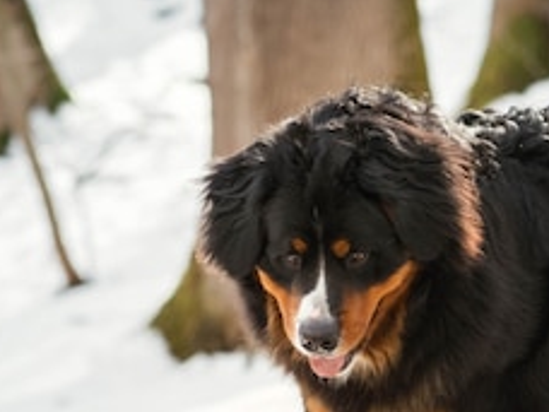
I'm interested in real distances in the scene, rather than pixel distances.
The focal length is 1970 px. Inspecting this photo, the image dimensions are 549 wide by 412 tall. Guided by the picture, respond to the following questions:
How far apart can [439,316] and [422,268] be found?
0.14 meters

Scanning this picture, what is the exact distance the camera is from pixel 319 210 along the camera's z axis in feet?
16.6

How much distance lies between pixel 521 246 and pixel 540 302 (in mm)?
162

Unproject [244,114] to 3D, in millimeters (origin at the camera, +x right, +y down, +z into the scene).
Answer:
(-150, -460, 9965)

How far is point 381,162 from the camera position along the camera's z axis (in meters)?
5.11

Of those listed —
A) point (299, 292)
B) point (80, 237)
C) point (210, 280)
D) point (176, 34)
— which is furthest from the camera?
point (176, 34)

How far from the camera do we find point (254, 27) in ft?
32.5

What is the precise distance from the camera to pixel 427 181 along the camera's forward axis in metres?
5.12

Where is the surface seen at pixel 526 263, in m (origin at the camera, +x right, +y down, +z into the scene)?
(0.69, 0.16, 5.40)

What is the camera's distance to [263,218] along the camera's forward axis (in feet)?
16.9

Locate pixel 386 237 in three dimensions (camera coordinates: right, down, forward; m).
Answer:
(0.29, 0.08, 5.09)

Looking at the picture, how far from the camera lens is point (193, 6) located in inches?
780

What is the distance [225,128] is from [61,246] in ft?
11.0

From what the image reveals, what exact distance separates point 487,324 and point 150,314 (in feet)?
21.3

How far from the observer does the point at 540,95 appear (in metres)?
13.2

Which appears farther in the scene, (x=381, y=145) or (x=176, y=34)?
(x=176, y=34)

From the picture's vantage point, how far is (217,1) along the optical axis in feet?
33.4

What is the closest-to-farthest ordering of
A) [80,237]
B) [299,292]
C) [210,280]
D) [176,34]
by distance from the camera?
[299,292]
[210,280]
[80,237]
[176,34]

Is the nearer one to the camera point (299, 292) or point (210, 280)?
point (299, 292)

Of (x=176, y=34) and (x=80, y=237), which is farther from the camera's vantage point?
(x=176, y=34)

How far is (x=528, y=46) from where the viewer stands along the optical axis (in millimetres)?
13676

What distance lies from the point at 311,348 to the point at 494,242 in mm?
711

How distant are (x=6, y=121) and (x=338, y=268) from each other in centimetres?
1190
